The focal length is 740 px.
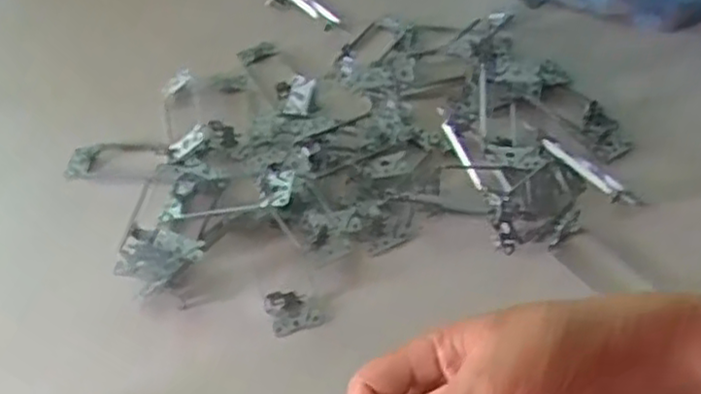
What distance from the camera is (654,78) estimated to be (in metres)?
0.62

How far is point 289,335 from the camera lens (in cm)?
49.1

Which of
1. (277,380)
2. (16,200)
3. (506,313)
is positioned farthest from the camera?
(16,200)

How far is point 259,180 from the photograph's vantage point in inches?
20.88

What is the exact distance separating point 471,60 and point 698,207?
213 mm

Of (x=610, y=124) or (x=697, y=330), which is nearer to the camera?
(x=697, y=330)

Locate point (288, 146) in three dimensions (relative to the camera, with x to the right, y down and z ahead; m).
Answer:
(-0.047, -0.039, 0.561)

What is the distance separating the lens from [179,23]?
81.6 cm

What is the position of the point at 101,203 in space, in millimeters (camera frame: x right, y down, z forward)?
(-187, 5, 556)

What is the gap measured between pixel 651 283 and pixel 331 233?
0.24m

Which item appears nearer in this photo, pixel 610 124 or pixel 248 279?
pixel 248 279

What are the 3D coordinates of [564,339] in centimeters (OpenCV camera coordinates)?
(10.5, 7.0, 36.4)

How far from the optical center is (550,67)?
607 mm

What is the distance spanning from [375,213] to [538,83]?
175 mm

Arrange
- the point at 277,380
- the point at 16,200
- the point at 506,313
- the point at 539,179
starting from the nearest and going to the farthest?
the point at 506,313 < the point at 277,380 < the point at 539,179 < the point at 16,200

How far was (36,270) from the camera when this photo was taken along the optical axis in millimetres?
540

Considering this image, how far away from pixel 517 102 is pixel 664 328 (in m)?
0.26

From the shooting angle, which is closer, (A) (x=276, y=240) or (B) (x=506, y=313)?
(B) (x=506, y=313)

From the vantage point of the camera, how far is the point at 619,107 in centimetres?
59.6

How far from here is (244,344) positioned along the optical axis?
19.37 inches

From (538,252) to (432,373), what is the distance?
0.537 feet

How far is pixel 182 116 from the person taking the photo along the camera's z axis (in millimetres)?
604

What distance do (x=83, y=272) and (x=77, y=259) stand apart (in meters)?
0.01
